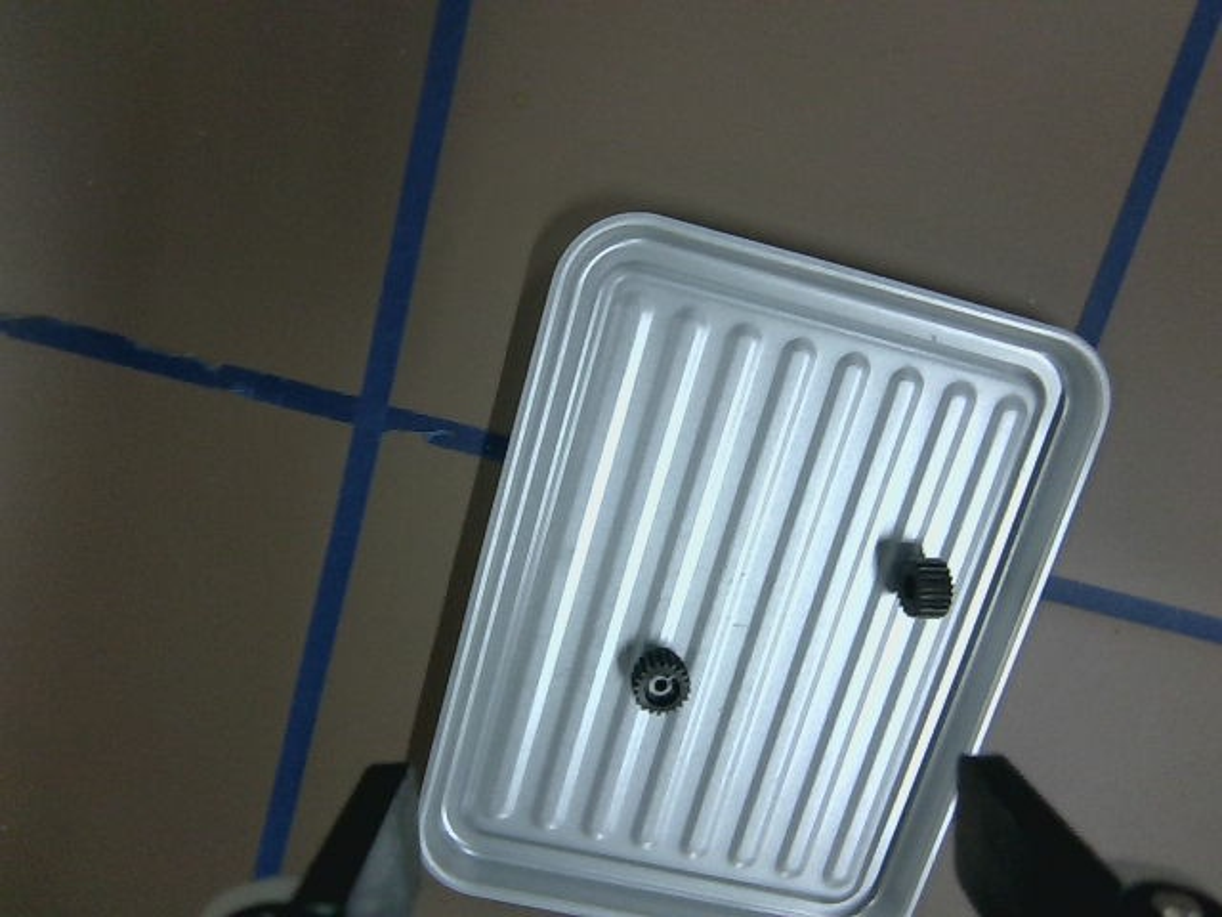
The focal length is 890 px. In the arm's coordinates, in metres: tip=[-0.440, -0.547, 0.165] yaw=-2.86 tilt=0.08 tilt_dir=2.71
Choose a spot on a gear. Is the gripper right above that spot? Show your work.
Gear: at (659, 673)
Where the gripper would land: (620, 544)
Offset right in the image ≈ 0.013 m
Offset up in the image ≈ -0.046 m
Image right, in the arm's axes = (cos(yaw), sin(yaw)) = (cos(-2.86), sin(-2.86)) = (-0.961, -0.278)
Image up, in the arm's axes = (-sin(yaw), cos(yaw)) = (0.278, -0.961)
Move = offset right × image right + offset up × image up = 0.013 × (-0.961, -0.278) + (-0.046) × (0.278, -0.961) = (-0.025, 0.041) m
Goal = tip + move = (-0.440, -0.547) + (-0.025, 0.041) = (-0.465, -0.506) m
Length of the move = √((-0.025)² + 0.041²) = 0.048 m
Lined up (within 0.02 m)? 0.048 ≥ 0.02, so no
